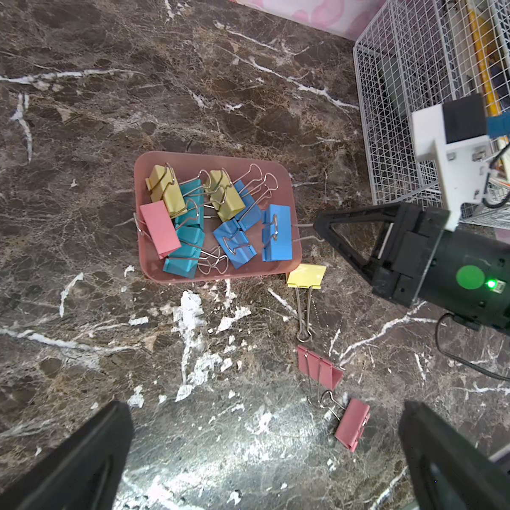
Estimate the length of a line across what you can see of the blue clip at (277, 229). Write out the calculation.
True span ≈ 6.0 cm
Edge pixels: (277, 205), (277, 260)
Span in the image = 260 − 205 = 55 px
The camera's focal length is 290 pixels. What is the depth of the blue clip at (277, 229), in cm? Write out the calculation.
Depth = focal length × true span ÷ span in the image = 290 × 6.0 ÷ 55 = 31.6 cm
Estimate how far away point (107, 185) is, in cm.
31.3
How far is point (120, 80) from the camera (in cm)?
34.2
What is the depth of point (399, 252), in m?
0.201
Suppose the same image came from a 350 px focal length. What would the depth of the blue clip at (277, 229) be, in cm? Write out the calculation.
Depth = focal length × true span ÷ span in the image = 350 × 6.0 ÷ 55 = 38.2 cm
